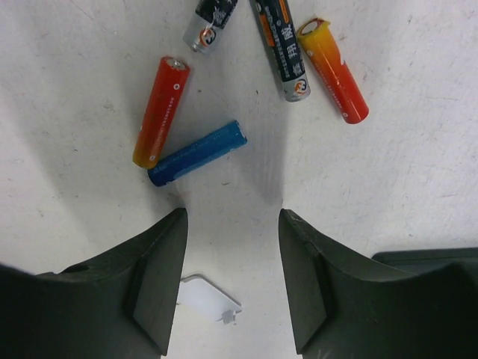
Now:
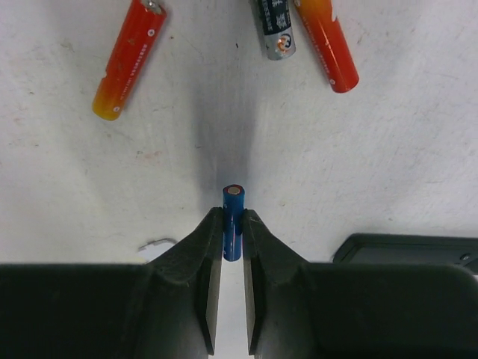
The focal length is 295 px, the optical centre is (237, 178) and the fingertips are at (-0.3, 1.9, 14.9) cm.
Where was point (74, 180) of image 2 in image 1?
[109, 225]
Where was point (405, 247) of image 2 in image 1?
[429, 262]
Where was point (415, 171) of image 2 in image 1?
[429, 187]
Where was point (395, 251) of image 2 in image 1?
[420, 267]
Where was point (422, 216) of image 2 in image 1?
[441, 229]
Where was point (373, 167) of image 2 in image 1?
[388, 187]
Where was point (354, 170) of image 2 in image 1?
[371, 192]
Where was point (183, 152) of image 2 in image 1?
[211, 190]
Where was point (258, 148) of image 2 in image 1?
[280, 180]
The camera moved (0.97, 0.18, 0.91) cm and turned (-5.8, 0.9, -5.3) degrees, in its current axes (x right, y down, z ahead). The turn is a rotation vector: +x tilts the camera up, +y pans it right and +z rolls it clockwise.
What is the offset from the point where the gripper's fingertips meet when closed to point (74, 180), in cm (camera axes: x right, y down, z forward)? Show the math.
In image 1: (109, 225)
Lens distortion: small
Without the rotation = (109, 225) rotated by (5.8, -0.9, 5.3) degrees = (102, 183)
Parallax in x = 102 - 74 = 28 px
Pixels from centre = 102 - 237 = -135 px
Depth = (focal length * move right - pixels from centre * move ahead) / parallax = (295 * 0.97 - (-135) * 0.91) / 28 = (286.15 - (-122.85)) / 28 = 409 / 28 = 14.6 cm
Right of the camera = (x - centre x) * depth / focal length = (74 - 237) * 14.6 / 295 = -8.1 cm
Down from the camera = (y - centre y) * depth / focal length = (180 - 178) * 14.6 / 295 = 0.1 cm
From the fingertips = (right, down, depth) - fingertips = (-8.1, 0.1, 14.6) - (-0.3, 1.9, 14.9) = (-7.8, -1.8, -0.3) cm
Would closing now pinch that exact spot? no
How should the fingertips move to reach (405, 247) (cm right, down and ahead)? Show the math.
In image 1: (429, 262)
Lens distortion: small
Without the rotation = (429, 262) rotated by (5.8, -0.9, 5.3) degrees = (411, 246)
Parallax in x = 411 - 405 = 6 px, too small to triangulate
Depth ~ 19.7 cm
Right of the camera = (x - centre x) * depth / focal length = (405 - 237) * 19.7 / 295 = 11.2 cm
Down from the camera = (y - centre y) * depth / focal length = (247 - 178) * 19.7 / 295 = 4.6 cm
From the fingertips = (right, down, depth) - fingertips = (11.2, 4.6, 19.7) - (-0.3, 1.9, 14.9) = (11.5, 2.7, 4.8) cm
Would closing now pinch that exact spot? no
